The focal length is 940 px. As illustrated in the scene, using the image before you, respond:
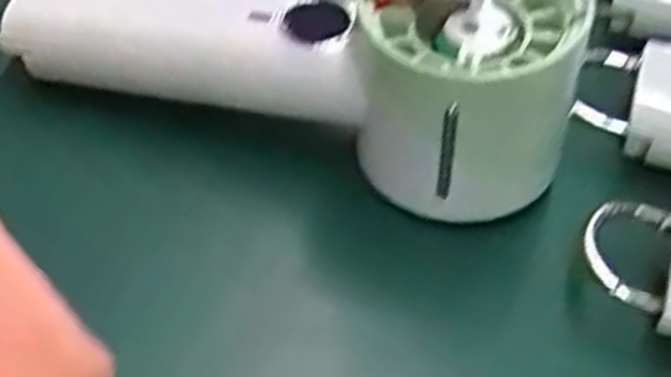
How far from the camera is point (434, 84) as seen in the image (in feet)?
0.812

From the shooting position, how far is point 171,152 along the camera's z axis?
301 mm

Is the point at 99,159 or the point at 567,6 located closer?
the point at 567,6

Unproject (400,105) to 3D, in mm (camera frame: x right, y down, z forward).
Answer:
(18, -23, 265)

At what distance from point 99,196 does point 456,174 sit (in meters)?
0.124

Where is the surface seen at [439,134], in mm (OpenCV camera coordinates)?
(28, -15, 261)

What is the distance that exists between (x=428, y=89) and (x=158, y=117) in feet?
0.303

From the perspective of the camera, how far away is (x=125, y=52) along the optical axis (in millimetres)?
295

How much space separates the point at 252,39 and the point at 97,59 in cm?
5.2

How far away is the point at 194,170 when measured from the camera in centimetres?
30.1

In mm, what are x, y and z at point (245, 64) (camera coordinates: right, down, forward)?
(-28, -38, 287)

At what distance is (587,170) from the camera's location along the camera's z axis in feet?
0.961

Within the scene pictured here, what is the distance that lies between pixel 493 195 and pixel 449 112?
0.040 m

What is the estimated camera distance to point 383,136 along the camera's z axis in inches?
10.97

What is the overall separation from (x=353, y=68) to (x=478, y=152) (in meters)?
0.043

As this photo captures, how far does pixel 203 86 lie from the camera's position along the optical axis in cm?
28.9

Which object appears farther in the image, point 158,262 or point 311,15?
point 158,262

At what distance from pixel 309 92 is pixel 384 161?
0.031 metres

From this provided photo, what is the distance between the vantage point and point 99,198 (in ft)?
1.042

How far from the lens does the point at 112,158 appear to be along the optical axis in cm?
30.7

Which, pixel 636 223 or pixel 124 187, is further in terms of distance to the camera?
pixel 124 187
